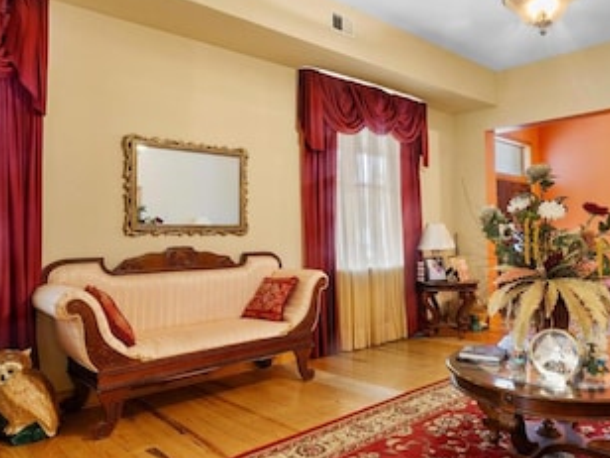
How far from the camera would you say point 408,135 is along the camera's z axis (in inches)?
214

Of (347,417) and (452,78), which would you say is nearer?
(347,417)

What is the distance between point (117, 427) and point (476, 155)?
15.8 ft

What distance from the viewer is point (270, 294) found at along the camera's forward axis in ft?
13.0

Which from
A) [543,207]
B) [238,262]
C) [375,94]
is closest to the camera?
[543,207]

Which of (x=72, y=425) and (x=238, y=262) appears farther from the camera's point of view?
(x=238, y=262)

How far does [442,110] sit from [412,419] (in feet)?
13.7

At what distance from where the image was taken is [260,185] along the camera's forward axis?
442cm

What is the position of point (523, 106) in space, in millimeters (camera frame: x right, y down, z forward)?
(2548, -1425, 5435)

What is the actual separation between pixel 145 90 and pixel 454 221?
4.00 metres

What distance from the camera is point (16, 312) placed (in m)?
3.21

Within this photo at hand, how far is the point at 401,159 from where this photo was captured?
5.43 metres

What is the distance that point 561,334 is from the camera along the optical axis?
2.14 metres

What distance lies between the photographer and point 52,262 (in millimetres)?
3426

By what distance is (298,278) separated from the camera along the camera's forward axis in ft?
13.3

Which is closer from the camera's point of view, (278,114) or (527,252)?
(527,252)

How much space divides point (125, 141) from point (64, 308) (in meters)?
1.35

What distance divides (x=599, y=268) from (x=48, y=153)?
10.9 ft

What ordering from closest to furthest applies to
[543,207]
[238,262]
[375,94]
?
[543,207] < [238,262] < [375,94]

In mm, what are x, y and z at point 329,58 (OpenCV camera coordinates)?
(245, -1515, 4315)

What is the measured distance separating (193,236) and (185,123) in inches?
35.2

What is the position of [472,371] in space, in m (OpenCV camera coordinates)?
(0.82, 0.68, 2.36)

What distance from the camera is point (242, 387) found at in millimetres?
3781
